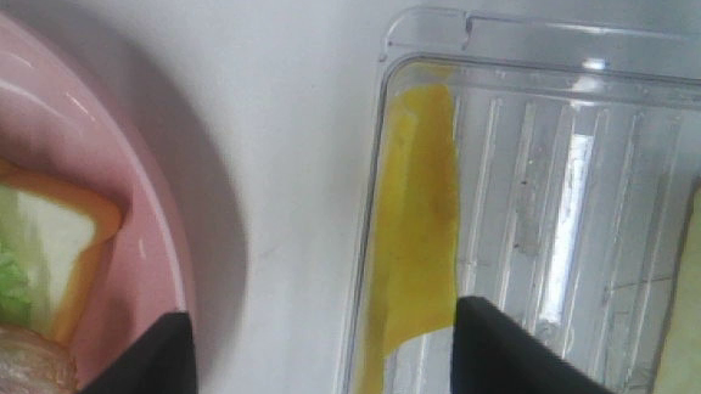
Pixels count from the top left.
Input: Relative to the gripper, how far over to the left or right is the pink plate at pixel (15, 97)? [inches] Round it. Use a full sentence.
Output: The TCP must translate sideways to align with the pink plate at pixel (15, 97), by 4 in to the left.
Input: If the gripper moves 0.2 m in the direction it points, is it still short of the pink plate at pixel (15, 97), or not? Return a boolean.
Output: false
